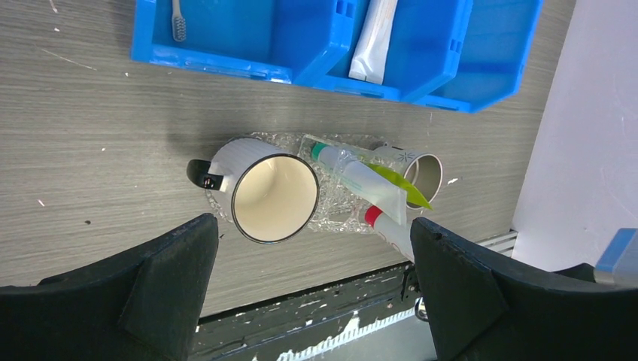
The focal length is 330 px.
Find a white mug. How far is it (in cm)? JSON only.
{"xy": [262, 182], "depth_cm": 39.1}
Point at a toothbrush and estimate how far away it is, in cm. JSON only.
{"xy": [178, 20], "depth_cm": 29.7}
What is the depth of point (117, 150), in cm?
30.9
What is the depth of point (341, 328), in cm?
55.7
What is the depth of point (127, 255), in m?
0.094
